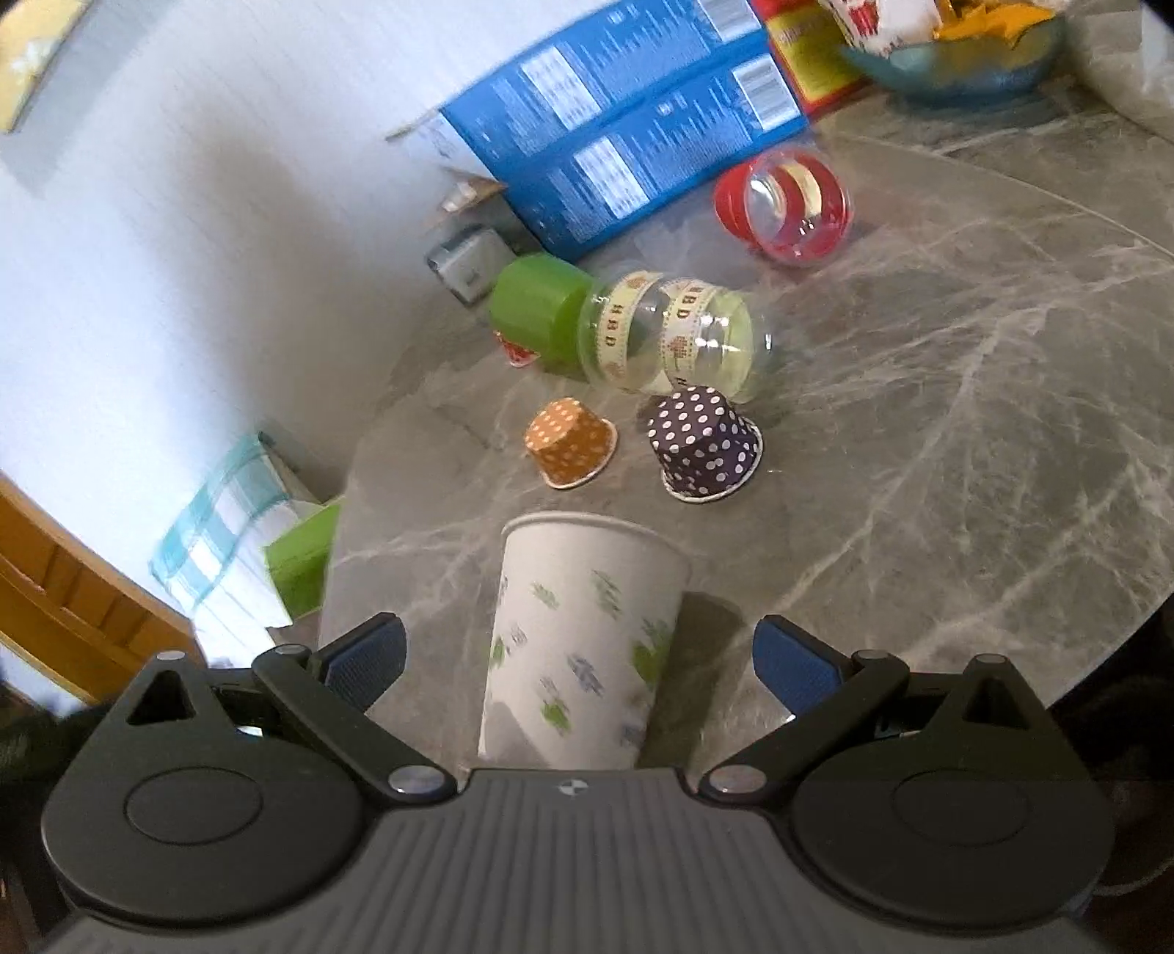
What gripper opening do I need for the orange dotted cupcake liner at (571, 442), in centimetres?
4.9 cm
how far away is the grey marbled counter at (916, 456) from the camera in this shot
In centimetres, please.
18.4 cm
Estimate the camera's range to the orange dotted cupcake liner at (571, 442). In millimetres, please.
284 mm
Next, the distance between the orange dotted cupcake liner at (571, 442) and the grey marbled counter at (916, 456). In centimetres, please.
16.9 cm
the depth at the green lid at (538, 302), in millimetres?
340 mm
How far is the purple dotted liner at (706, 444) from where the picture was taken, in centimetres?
21.9 cm
